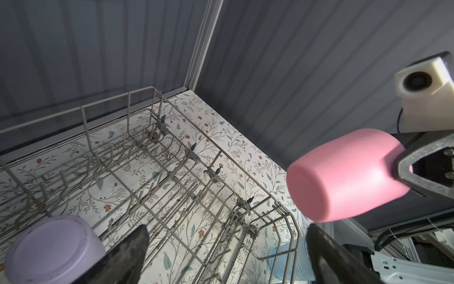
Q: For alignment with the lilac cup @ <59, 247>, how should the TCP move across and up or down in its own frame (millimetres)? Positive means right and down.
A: [-172, +77]
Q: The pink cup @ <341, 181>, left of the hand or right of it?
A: right
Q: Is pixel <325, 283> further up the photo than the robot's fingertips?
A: no
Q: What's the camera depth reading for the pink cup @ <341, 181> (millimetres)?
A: 146
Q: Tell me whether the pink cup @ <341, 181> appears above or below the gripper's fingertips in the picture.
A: above
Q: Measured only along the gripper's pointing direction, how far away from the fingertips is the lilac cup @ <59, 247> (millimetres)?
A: 42
